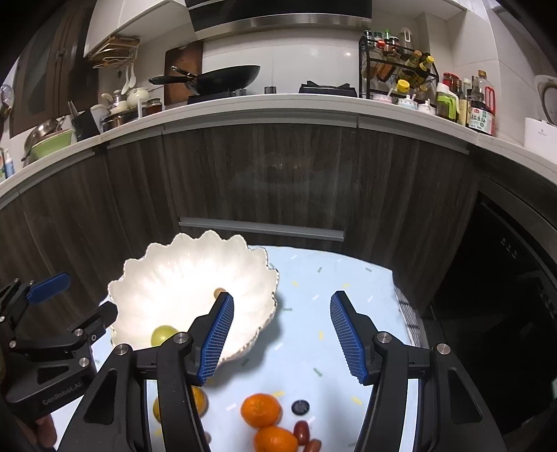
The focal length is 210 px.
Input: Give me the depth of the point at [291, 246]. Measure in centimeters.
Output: Close to 69.3 centimeters.
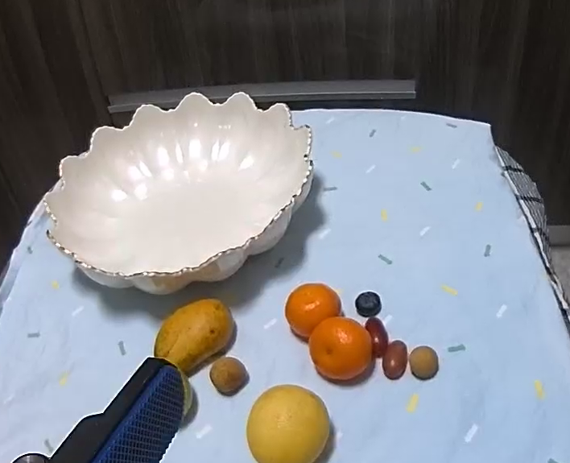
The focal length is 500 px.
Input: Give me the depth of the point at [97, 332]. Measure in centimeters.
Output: Close to 43.0 centimeters.
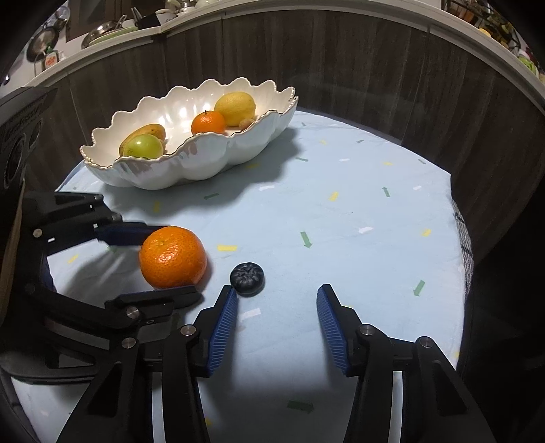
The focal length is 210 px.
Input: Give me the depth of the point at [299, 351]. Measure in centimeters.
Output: Close to 10.5 centimeters.
